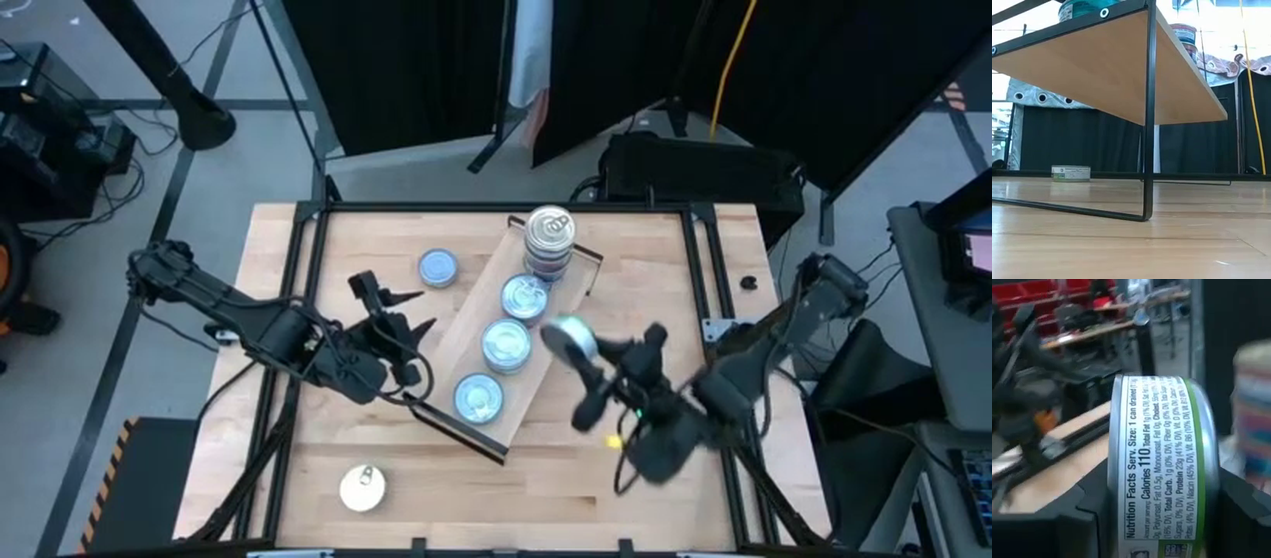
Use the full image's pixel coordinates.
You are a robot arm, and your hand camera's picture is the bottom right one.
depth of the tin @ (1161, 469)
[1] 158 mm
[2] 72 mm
[2] 72 mm
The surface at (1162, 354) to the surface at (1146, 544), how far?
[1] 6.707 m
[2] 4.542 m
[2] 4.542 m
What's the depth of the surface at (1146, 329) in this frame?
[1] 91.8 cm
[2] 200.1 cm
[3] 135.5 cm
[2] 200.1 cm
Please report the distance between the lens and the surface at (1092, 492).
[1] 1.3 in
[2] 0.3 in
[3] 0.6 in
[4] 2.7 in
[4] 2.7 in
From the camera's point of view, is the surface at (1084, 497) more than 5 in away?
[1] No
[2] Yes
[1] No
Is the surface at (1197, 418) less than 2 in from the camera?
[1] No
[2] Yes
[1] No
